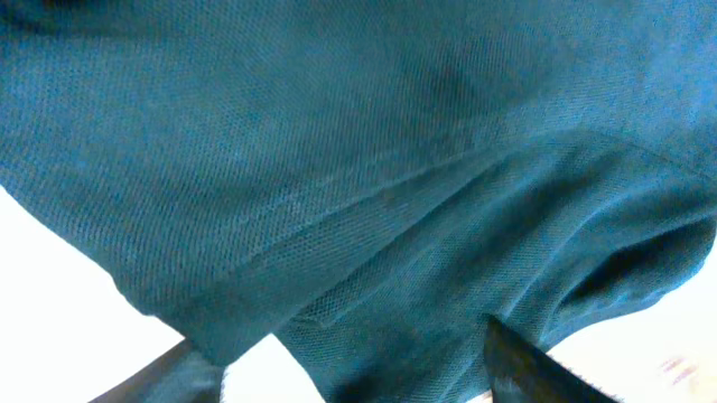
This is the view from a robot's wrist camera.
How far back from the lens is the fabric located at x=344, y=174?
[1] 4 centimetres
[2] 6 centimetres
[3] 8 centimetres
[3]
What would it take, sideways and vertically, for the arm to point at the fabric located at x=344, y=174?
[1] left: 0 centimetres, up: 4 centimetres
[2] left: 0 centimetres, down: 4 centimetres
[1]
